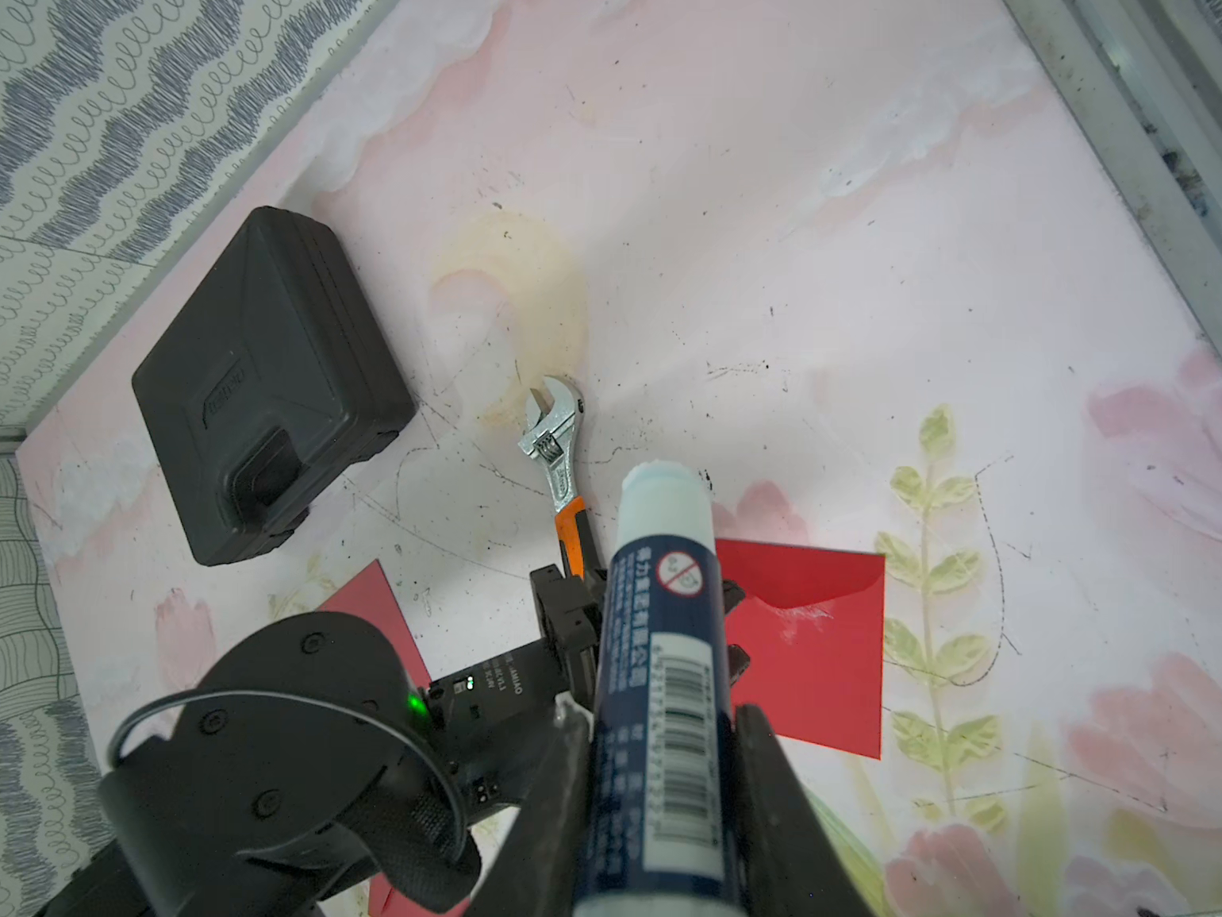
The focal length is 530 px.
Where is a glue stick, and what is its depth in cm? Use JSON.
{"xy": [658, 868], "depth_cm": 6.4}
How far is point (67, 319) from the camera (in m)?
0.603
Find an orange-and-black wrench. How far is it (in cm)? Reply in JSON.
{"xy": [547, 441], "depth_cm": 37.1}
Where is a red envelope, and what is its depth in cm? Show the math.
Position in the image: (806, 623)
Edge pixels: (797, 739), (800, 547)
Size in the image = √((800 − 797)² + (739 − 547)²) = 192 px
Real size ≈ 10.8 cm
Distance from the camera = focal length × real size / size in the image = 530 × 10.8 / 192 = 29.8 cm
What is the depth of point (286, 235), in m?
0.406
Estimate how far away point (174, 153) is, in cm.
49.1
